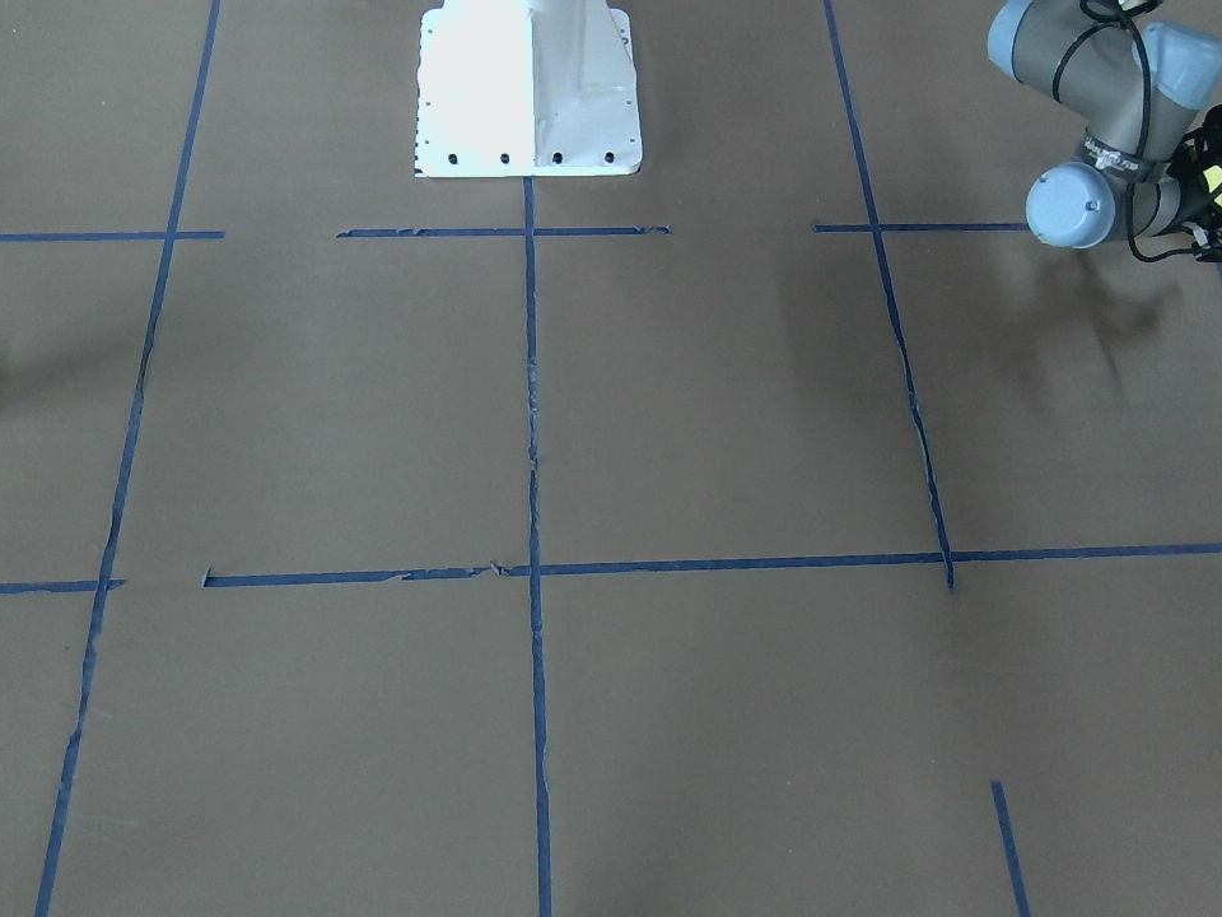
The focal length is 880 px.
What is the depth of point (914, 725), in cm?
78.8
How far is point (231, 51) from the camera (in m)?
1.083
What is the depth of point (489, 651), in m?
0.801
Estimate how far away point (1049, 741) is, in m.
0.785
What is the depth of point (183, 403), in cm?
88.6
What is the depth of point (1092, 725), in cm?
79.8
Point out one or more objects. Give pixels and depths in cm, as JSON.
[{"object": "white mounting column", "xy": [507, 88], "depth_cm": 100.4}]
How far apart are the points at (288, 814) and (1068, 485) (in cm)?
80.4
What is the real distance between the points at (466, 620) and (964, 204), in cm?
75.1
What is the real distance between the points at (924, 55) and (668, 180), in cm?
40.6
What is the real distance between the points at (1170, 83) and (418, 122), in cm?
75.6
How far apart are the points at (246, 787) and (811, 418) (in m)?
0.635
